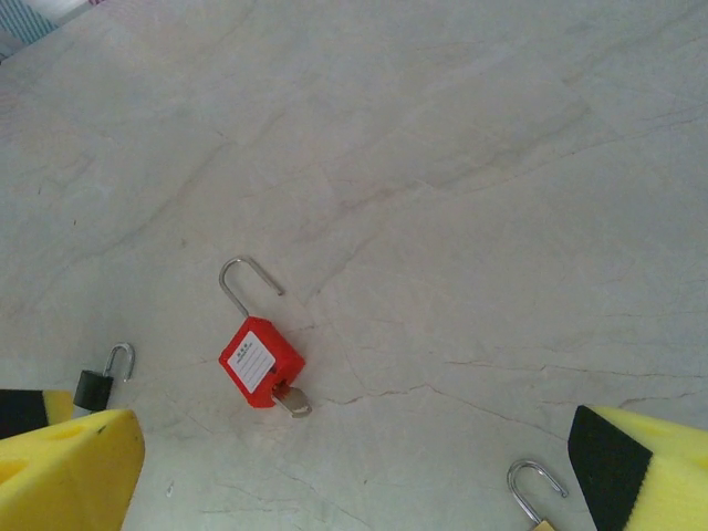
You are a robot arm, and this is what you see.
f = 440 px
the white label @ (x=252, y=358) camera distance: 27.2cm
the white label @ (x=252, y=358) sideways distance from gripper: left: 6.2cm
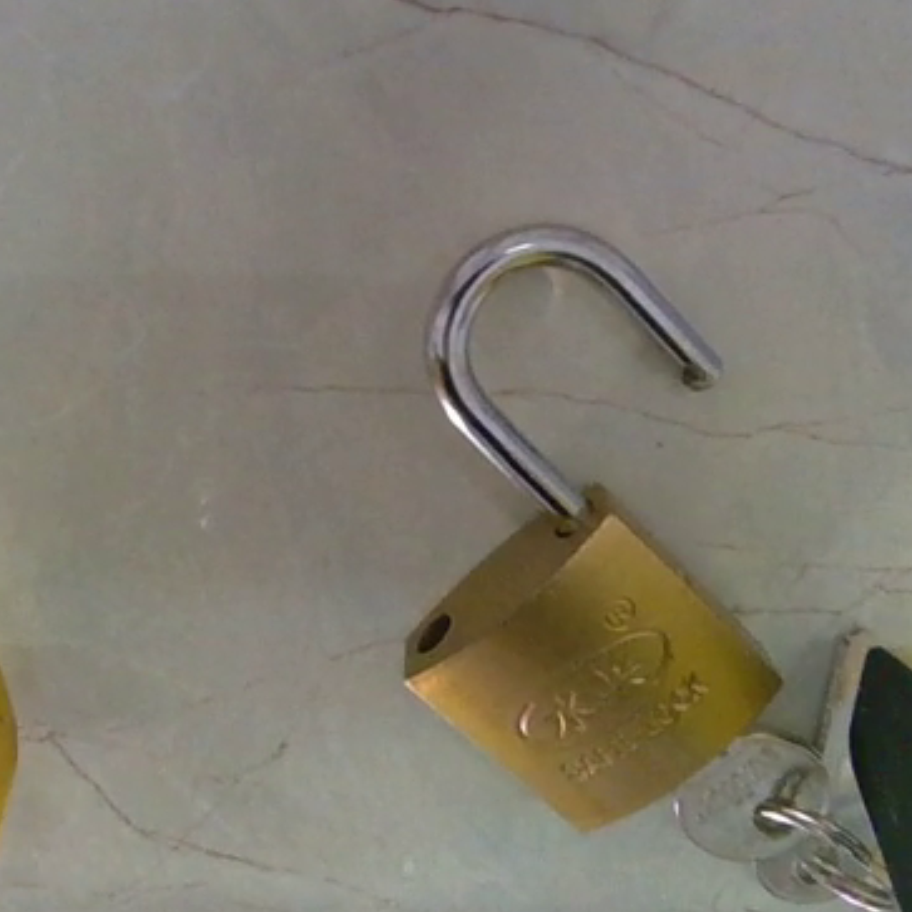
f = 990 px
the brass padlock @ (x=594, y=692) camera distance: 8.7cm
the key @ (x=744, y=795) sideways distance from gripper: right: 3.3cm
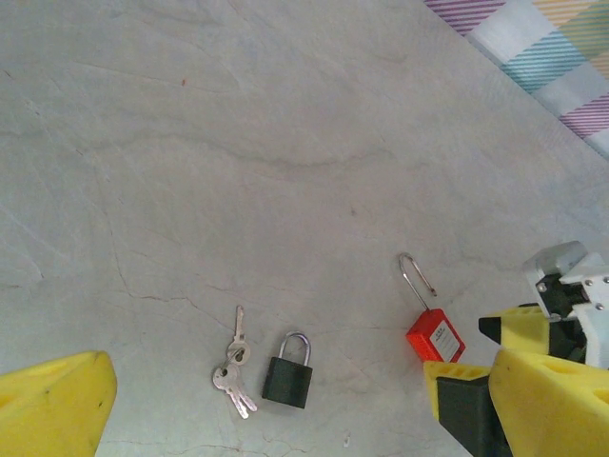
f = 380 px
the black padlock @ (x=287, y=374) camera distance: 25.9cm
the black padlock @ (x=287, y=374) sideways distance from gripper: left: 0.8cm
